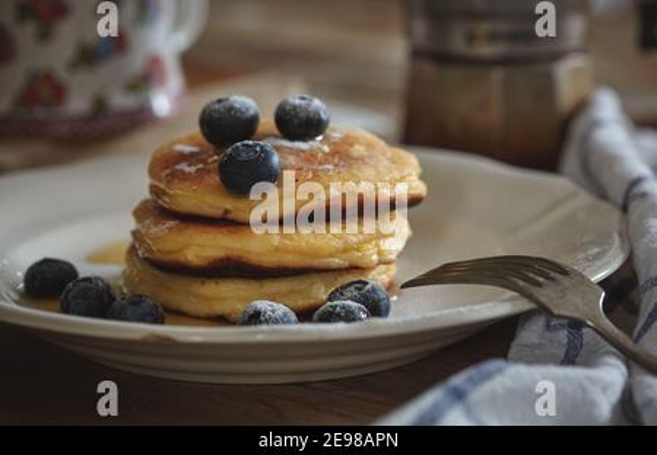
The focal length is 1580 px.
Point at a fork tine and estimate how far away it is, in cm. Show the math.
Location: (473, 276)
Edges: (402, 285), (536, 279)
Size in pixels = sqrt((536 - 402)^2 + (285 - 279)^2) = 134 px
Real size: about 4.0 cm
Distance = focal length * real size / size in pixels = 1580 * 4.0 / 134 = 47.2 cm
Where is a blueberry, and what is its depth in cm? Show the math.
Location: (364, 296)
Edges: (333, 289), (389, 304)
Size in pixels = sqrt((389 - 333)^2 + (304 - 289)^2) = 58 px
Real size: about 1.7 cm
Distance = focal length * real size / size in pixels = 1580 * 1.7 / 58 = 46.3 cm
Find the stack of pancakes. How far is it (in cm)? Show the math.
Location: (243, 260)
Edges: (129, 254), (424, 196)
Size in pixels = sqrt((424 - 129)^2 + (254 - 196)^2) = 301 px
Real size: about 9.1 cm
Distance = focal length * real size / size in pixels = 1580 * 9.1 / 301 = 47.8 cm
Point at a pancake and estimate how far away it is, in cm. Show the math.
Location: (259, 247)
Edges: (133, 238), (402, 247)
Size in pixels = sqrt((402 - 133)^2 + (247 - 238)^2) = 269 px
Real size: about 8.1 cm
Distance = focal length * real size / size in pixels = 1580 * 8.1 / 269 = 47.6 cm
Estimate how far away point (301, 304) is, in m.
0.48
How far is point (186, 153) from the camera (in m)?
0.51
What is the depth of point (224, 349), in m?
0.42
